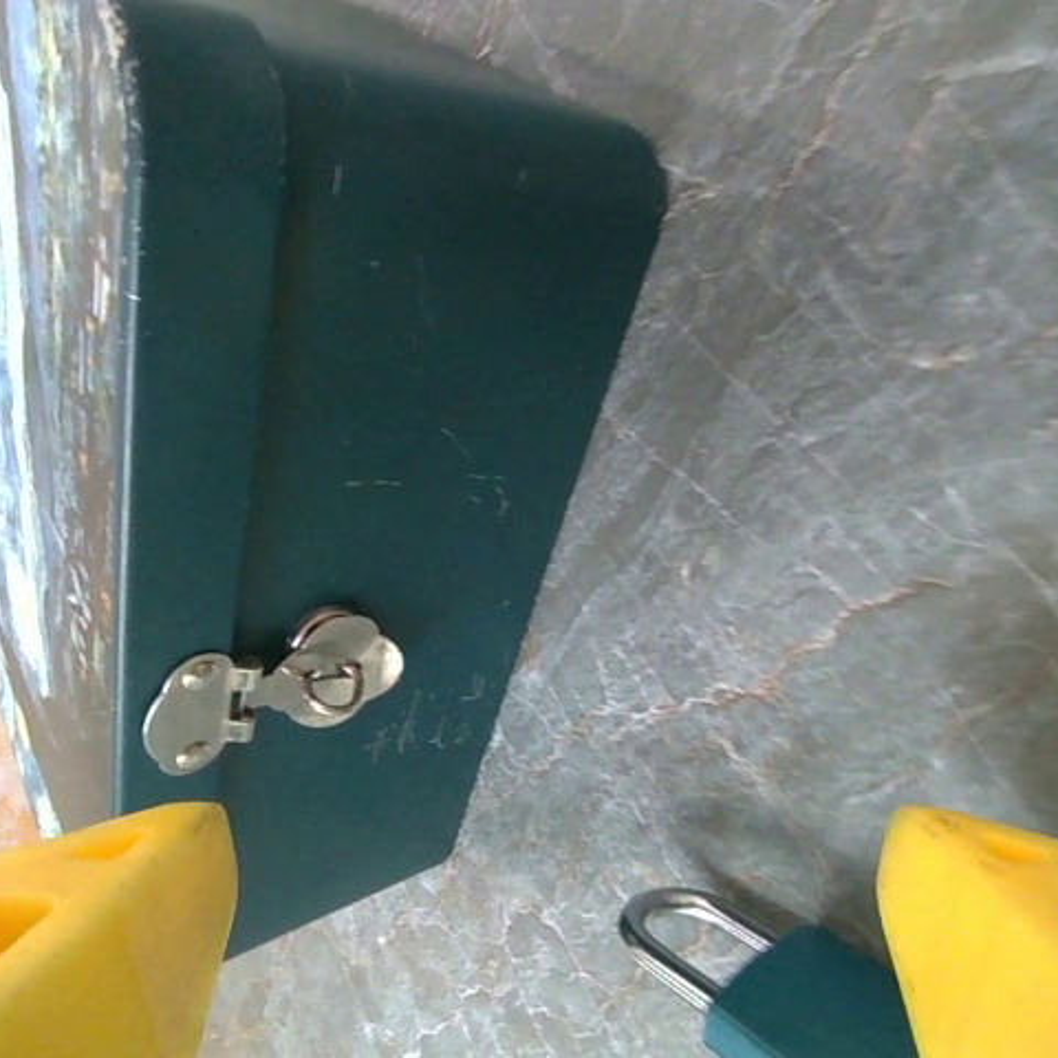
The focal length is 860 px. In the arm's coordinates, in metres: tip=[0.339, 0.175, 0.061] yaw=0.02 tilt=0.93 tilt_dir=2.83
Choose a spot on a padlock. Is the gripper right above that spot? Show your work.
Padlock: pixel (814, 997)
Where the gripper would land: (807, 737)
Error right in the picture ≈ 0.011 m
Error up in the picture ≈ -0.029 m
Picture right, in the arm's axes = (cos(yaw), sin(yaw)) = (cos(0.02), sin(0.02)) = (1.000, 0.020)
Picture up, in the arm's axes = (-sin(yaw), cos(yaw)) = (-0.020, 1.000)
Move = error right * picture right + error up * picture up = 0.011 * (1.000, 0.020) + (-0.029) * (-0.020, 1.000) = (0.012, -0.029) m
Goal = tip + move = (0.339, 0.175) + (0.012, -0.029) = (0.351, 0.146) m
Distance to move = sqrt(0.012^2 + (-0.029)^2) = 0.031 m
Lined up (within 0.02 m)? 0.031 >= 0.02, so no
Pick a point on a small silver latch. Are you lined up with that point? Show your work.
Small silver latch: pixel (338, 666)
Where the gripper would land: (807, 737)
Error right in the picture ≈ -0.055 m
Error up in the picture ≈ 0.004 m
Picture right, in the arm's axes = (cos(yaw), sin(yaw)) = (cos(0.02), sin(0.02)) = (1.000, 0.020)
Picture up, in the arm's axes = (-sin(yaw), cos(yaw)) = (-0.020, 1.000)
Move = error right * picture right + error up * picture up = -0.055 * (1.000, 0.020) + 0.004 * (-0.020, 1.000) = (-0.055, 0.003) m
Goal = tip + move = (0.339, 0.175) + (-0.055, 0.003) = (0.284, 0.178) m
Distance to move = sqrt((-0.055)^2 + 0.003^2) = 0.055 m
Lined up (within 0.02 m)? 0.055 >= 0.02, so no
